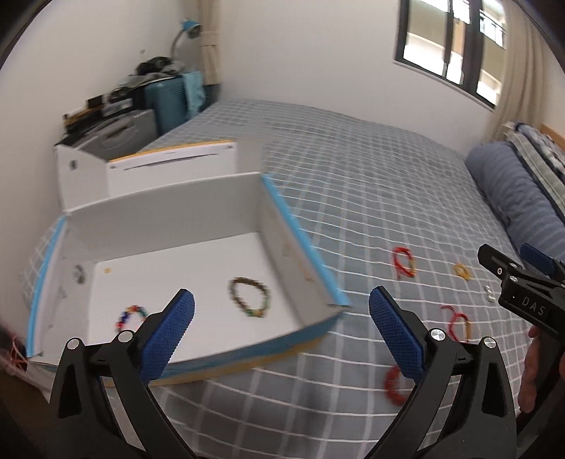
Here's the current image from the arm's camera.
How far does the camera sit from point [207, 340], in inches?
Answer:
9.6 inches
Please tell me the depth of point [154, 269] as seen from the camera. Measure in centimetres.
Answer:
30.7 centimetres
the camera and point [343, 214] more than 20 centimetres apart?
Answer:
yes
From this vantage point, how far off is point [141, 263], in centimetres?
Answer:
31.0 centimetres
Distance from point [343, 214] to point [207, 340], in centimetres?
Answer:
36.9 centimetres
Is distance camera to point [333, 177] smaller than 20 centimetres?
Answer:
no
